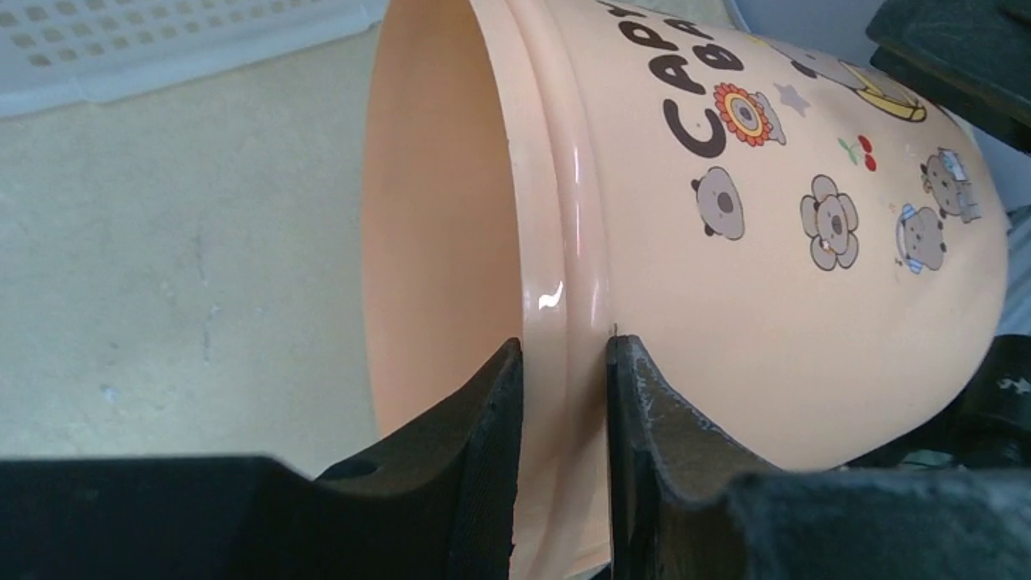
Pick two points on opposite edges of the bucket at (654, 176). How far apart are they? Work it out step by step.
Actual span ≈ 25.1 cm
Edges: (361, 224), (950, 398)
Apparent span = √((950 - 361)² + (398 - 224)²) = 614 px
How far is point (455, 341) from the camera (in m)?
0.255
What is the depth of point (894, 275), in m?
0.198
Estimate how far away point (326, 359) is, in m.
0.323
